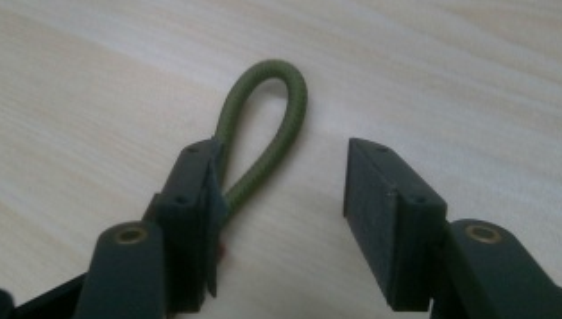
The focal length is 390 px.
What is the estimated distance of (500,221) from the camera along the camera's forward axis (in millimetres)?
134

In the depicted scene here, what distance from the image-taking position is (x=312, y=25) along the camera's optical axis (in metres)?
0.161

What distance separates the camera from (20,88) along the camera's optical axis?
0.175 m

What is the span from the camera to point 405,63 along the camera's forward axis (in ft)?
0.496

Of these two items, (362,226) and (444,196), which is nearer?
(362,226)

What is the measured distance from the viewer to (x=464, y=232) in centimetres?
7.4

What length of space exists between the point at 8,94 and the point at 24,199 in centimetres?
5.5

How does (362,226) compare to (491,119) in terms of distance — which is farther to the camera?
(491,119)

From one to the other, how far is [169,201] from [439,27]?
5.07 inches

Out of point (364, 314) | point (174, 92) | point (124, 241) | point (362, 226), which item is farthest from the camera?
point (174, 92)

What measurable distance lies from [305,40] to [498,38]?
71mm

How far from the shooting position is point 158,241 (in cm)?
6.7

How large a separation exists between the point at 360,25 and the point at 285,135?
0.187 ft

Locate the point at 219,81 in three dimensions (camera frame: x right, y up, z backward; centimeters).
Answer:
(-2.6, 3.3, -16.1)

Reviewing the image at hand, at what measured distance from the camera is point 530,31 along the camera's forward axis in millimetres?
147

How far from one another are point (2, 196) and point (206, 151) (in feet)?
0.414

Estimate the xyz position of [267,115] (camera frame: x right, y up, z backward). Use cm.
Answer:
(-0.6, 1.7, -15.4)

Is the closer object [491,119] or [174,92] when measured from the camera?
[491,119]

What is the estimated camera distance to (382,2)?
159 mm

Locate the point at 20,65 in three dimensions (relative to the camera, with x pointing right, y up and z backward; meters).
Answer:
(-0.128, 0.046, -0.178)

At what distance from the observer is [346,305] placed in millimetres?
134

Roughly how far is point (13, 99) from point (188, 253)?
156mm

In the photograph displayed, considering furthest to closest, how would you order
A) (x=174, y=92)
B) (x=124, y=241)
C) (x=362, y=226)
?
(x=174, y=92), (x=362, y=226), (x=124, y=241)
